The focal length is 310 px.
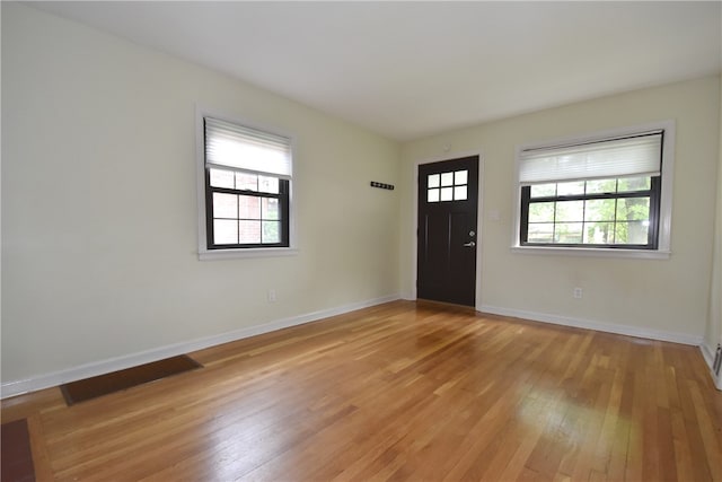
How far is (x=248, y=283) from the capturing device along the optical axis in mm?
3266

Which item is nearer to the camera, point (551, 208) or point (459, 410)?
point (459, 410)

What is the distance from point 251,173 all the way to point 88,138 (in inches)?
50.1

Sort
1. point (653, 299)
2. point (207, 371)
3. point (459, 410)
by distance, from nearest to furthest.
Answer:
point (459, 410), point (207, 371), point (653, 299)

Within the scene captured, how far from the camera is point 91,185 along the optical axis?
2316 mm

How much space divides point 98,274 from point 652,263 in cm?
507

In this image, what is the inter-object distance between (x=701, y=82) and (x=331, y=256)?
165 inches

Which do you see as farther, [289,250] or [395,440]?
[289,250]

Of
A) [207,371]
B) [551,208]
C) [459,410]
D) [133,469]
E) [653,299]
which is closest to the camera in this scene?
[133,469]

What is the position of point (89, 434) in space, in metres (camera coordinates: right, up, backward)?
(-1.46, -1.04, -1.68)

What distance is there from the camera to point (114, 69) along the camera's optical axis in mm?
2404

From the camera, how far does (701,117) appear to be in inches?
118

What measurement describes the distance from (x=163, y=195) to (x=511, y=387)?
3123mm

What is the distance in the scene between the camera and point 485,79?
3.05 m

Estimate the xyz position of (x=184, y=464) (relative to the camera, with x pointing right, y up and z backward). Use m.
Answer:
(-0.82, -1.04, -1.46)

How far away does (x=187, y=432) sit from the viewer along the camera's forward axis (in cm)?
168

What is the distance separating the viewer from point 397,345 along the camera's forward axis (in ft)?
9.87

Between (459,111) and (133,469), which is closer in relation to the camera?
(133,469)

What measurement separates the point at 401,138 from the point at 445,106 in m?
1.31

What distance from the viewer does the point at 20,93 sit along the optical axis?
2047mm

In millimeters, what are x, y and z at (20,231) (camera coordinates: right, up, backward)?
(-2244, 60, -2062)

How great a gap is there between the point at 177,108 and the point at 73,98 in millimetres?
681

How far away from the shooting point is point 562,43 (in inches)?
97.0
